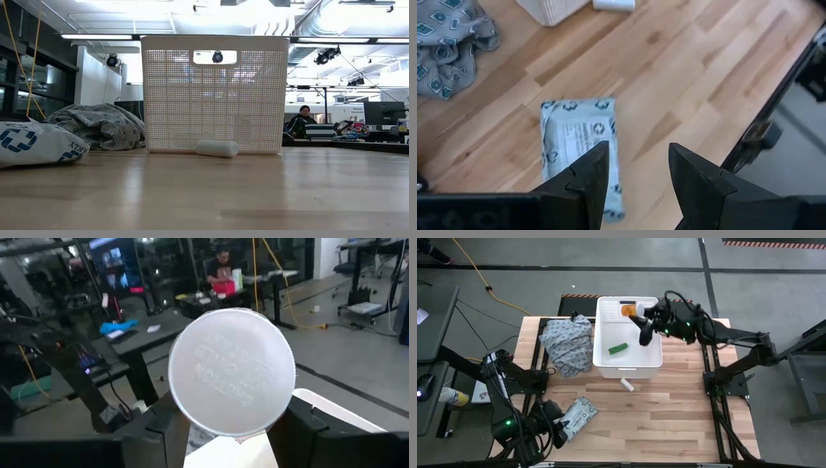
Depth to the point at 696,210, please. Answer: 7.7 cm
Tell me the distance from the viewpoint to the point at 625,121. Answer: 35.6 cm
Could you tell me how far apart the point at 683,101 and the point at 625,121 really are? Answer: 12.0 cm
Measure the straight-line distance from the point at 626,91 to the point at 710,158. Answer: 19.2 cm
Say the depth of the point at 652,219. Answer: 32.7 cm
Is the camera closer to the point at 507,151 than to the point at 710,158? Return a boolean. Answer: True
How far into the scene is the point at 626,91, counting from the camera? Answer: 37.0 cm
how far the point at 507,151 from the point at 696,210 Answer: 31.2 cm
